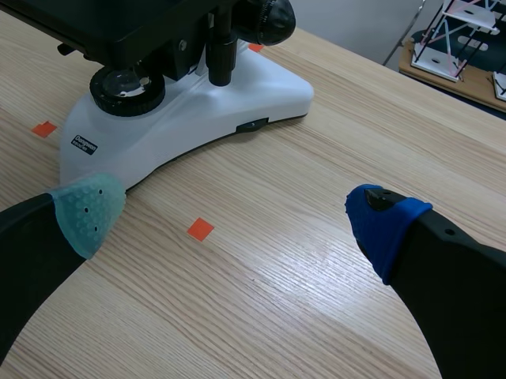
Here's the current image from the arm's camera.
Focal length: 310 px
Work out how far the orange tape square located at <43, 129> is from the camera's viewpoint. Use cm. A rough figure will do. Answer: 34 cm
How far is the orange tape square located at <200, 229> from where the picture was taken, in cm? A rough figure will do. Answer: 31 cm
